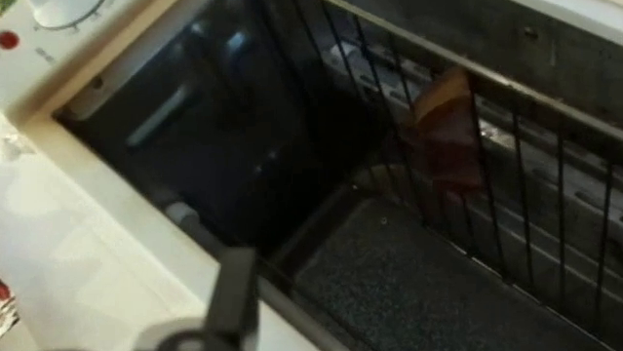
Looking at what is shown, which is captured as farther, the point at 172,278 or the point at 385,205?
the point at 385,205

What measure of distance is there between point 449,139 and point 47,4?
7.71 inches

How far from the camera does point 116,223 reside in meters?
0.272

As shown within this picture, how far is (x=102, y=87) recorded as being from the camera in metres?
0.333

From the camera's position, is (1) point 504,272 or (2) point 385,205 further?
(2) point 385,205

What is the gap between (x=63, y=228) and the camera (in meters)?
0.733

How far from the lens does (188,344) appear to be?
11.4 cm

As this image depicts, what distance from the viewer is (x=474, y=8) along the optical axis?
331 millimetres

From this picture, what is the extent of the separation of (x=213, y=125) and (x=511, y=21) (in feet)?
0.549

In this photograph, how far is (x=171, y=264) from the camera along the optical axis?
0.252 m

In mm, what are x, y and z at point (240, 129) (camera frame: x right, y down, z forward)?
(-41, -27, 413)

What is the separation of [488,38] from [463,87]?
0.211 feet

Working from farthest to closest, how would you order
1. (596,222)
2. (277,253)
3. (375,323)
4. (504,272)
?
(277,253), (375,323), (504,272), (596,222)

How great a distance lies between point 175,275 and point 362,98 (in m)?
0.190

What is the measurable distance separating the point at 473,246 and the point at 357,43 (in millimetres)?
160

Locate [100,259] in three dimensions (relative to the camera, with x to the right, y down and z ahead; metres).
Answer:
(-0.202, 0.081, 0.687)

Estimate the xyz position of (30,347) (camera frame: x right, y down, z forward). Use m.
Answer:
(-0.255, 0.156, 0.648)

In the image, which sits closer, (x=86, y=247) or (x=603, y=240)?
(x=603, y=240)

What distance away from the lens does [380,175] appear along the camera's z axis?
0.483m

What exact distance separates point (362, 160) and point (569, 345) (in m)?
0.176

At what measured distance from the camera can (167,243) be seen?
258 millimetres

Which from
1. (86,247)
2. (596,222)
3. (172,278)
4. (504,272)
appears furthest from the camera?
(86,247)

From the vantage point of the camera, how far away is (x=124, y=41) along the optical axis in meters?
0.331
